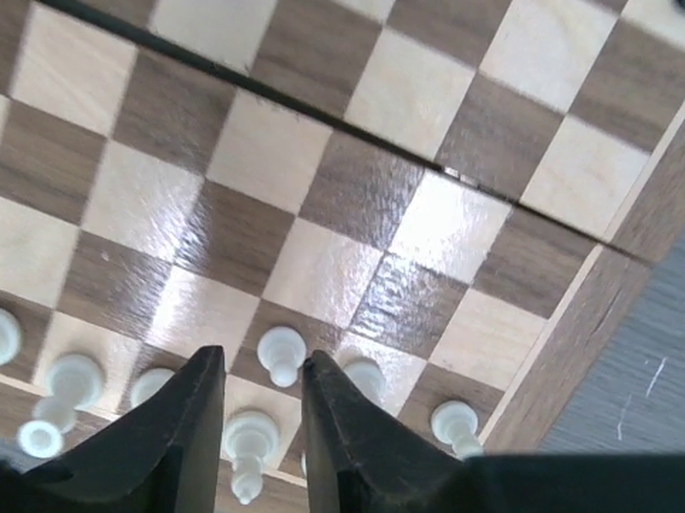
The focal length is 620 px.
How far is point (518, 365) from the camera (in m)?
0.21
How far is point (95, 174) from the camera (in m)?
0.19
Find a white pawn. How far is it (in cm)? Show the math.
Pixel: (282, 348)
Edge pixels: (264, 367), (305, 341)
Apparent span = √((305 - 264)² + (367 - 341)²) = 49 px
Actual span ≈ 1.6 cm
Distance = focal length × actual span / apparent span = 620 × 1.6 / 49 = 20.2 cm
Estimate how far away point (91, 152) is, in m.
0.18
